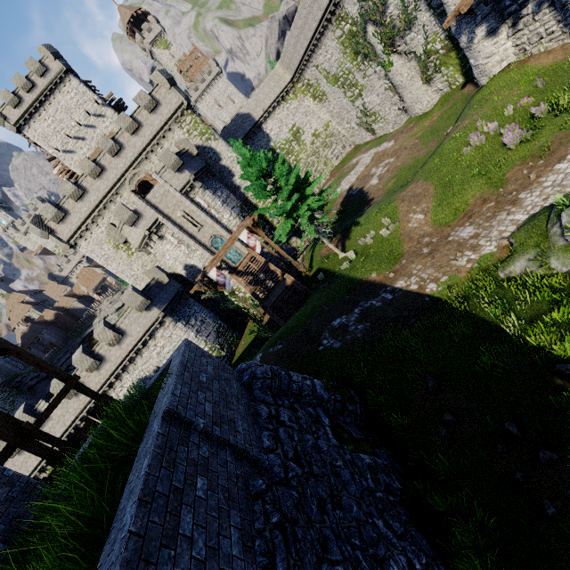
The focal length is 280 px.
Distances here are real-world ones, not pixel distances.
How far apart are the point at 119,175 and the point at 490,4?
33494 mm

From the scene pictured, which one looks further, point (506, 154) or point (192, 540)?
point (506, 154)

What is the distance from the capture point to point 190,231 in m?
30.1

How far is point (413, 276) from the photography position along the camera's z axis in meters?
14.2

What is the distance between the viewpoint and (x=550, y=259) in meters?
9.21

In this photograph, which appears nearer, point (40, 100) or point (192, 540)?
point (192, 540)

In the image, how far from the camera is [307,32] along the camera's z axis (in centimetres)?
3175

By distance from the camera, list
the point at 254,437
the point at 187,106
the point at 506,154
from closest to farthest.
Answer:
the point at 254,437
the point at 506,154
the point at 187,106

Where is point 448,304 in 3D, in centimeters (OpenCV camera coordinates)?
(641, 75, 1117)

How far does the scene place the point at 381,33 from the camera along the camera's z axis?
86.3 ft

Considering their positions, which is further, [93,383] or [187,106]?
[187,106]

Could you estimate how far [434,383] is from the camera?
845 cm

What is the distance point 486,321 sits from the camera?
9273 mm

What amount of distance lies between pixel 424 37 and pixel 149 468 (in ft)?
112

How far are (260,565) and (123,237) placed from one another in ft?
106

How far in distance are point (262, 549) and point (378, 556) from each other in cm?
228

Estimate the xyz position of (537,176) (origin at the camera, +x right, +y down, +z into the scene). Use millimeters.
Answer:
(11199, -4799, 12641)

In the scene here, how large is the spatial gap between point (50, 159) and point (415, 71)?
44708 mm

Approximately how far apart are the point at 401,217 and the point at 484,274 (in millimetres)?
8052

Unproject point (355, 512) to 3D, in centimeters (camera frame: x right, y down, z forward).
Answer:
(132, 425, 533)

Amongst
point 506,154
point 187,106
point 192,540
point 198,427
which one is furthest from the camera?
point 187,106

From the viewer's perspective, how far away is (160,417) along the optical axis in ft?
15.2

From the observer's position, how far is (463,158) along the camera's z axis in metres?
16.7
